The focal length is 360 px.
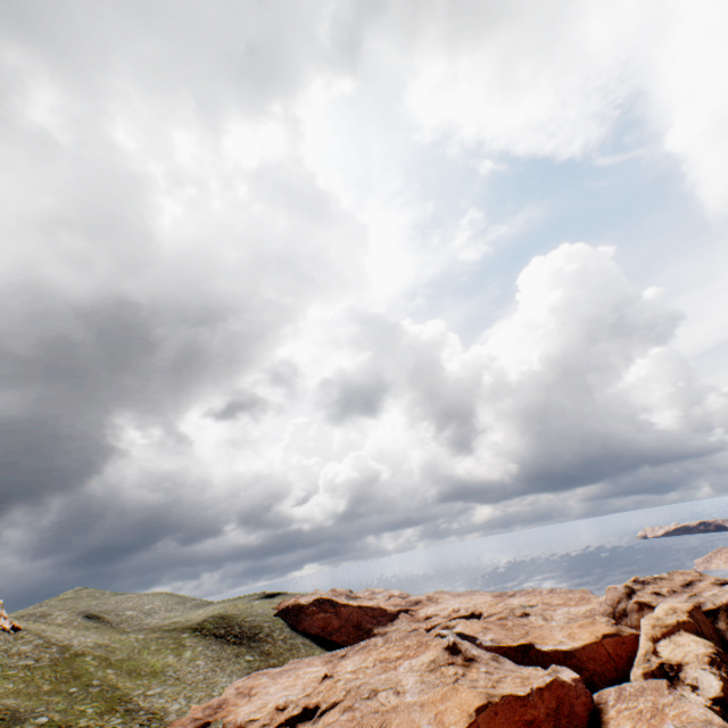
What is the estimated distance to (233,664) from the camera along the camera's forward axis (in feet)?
190

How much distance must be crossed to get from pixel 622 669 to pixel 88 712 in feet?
231

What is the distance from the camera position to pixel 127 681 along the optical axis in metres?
51.0

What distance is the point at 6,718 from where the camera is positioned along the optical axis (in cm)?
4131

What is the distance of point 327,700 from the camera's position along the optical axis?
42375mm

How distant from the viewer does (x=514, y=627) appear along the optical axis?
210 ft

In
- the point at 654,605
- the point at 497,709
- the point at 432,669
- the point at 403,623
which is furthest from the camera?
the point at 403,623

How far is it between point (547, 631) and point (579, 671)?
9.33m

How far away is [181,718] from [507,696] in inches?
1516

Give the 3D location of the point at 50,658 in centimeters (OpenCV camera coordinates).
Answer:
(-4673, 4385, 5428)

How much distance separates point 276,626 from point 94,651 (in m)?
29.6

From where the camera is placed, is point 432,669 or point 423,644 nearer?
point 432,669

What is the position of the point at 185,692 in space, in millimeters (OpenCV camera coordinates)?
(-24453, 45078, 50000)

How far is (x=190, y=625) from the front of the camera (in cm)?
7150

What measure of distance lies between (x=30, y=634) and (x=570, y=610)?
9946 cm

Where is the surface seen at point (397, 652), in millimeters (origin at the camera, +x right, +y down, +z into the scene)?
(5281, 45377, 57281)

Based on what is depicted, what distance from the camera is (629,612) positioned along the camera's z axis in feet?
214

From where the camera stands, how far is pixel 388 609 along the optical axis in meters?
79.1

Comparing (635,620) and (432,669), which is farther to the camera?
(635,620)

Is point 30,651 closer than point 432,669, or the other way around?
point 432,669

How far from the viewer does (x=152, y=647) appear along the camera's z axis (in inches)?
2427

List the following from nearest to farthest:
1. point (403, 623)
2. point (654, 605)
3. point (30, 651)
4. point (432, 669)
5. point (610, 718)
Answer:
point (610, 718)
point (432, 669)
point (30, 651)
point (654, 605)
point (403, 623)

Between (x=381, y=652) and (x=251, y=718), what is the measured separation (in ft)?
71.7
